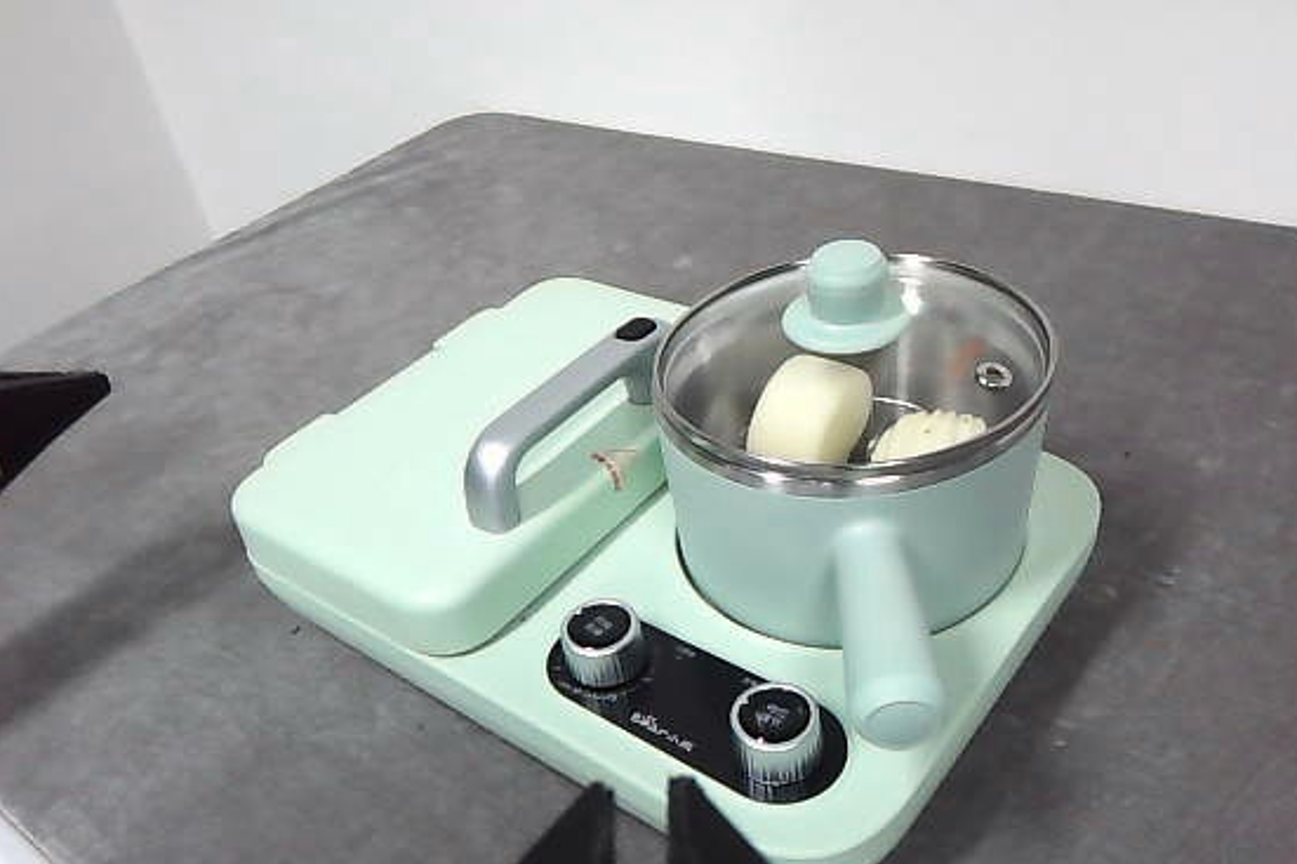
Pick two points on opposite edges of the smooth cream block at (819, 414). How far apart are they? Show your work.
Real span ≈ 4.7 cm
Edges: (758, 399), (865, 426)
Span in pixels = √((865 − 758)² + (426 − 399)²) = 110 px
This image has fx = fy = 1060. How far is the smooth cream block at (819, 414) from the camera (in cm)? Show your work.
Distance from the camera = focal length × real span ÷ span in pixels = 1060 × 4.7 ÷ 110 = 45.3 cm
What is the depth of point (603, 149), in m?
1.01
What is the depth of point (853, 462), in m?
0.46
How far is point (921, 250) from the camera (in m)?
0.78
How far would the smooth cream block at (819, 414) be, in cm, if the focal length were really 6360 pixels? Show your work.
Distance from the camera = focal length × real span ÷ span in pixels = 6360 × 4.7 ÷ 110 = 271.7 cm
